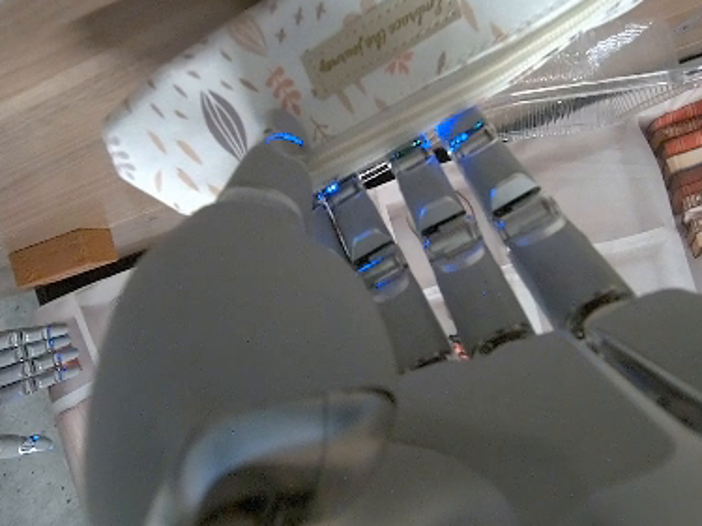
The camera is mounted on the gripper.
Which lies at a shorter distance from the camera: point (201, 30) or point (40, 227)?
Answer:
The closer one is point (201, 30).
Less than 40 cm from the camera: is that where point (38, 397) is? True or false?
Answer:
False
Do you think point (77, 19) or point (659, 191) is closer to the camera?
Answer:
The nearer one is point (77, 19).
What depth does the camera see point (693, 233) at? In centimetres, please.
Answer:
62.8 cm or so.
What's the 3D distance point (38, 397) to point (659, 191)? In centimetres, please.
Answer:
It's about 128.8 cm.
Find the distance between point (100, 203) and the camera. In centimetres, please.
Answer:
37.1 cm or so.
